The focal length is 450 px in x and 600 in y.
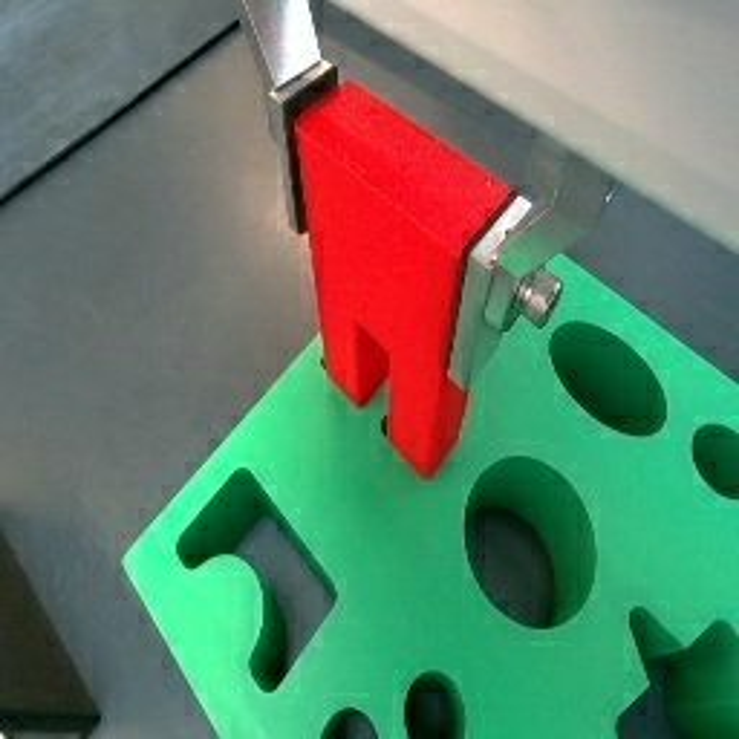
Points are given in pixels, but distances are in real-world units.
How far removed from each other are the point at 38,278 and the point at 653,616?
383 millimetres

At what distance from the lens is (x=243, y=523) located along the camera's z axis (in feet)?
0.736

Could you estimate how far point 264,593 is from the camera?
0.181 metres

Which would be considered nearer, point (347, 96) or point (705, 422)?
point (347, 96)

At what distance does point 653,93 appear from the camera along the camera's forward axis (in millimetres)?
61

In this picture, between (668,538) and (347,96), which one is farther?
(668,538)

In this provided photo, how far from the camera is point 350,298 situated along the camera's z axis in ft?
0.518

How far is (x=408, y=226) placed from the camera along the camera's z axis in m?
0.116

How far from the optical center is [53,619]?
0.222 meters

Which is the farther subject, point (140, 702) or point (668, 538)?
point (140, 702)

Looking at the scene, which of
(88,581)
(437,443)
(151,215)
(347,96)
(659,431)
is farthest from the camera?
(151,215)

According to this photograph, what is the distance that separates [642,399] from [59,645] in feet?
0.969

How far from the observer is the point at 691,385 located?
205 millimetres

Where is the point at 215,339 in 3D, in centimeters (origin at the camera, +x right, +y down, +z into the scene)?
(-9.3, -1.4, 28.5)

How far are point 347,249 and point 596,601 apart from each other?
5.35 inches

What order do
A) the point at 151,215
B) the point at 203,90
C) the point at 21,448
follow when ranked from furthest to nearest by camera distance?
the point at 203,90 > the point at 151,215 > the point at 21,448

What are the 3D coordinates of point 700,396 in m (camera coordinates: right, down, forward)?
(0.154, 0.009, 0.203)

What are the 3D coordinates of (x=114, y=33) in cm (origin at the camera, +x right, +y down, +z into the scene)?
(-20.9, -21.4, 37.7)

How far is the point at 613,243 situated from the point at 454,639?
24.1 centimetres

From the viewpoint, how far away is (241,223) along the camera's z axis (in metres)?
0.325

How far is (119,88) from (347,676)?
39.5 centimetres

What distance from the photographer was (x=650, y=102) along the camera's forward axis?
0.201 feet

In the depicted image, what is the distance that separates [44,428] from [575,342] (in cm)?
30.2
